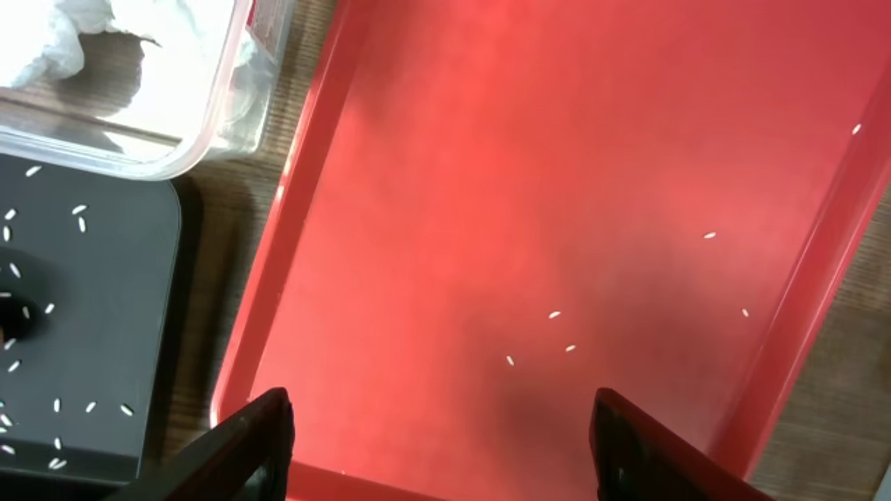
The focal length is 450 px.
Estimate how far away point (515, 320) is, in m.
0.246
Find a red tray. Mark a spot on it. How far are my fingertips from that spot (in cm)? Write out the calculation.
Where the fingertips would meet: at (441, 411), depth ~ 9.5 cm
Red tray: at (543, 137), depth ~ 23.4 cm
Forward = object depth - fingertip depth = 23.4 - 9.5 = 13.9 cm
Right of the fingertips ~ 5.1 cm
Down from the fingertips ~ -9.3 cm
Total distance = sqrt(forward**2 + right**2 + down**2) = sqrt(13.9**2 + 5.1**2 + (-9.3)**2) = 17.5 cm
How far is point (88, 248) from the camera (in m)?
0.215
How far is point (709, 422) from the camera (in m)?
0.269
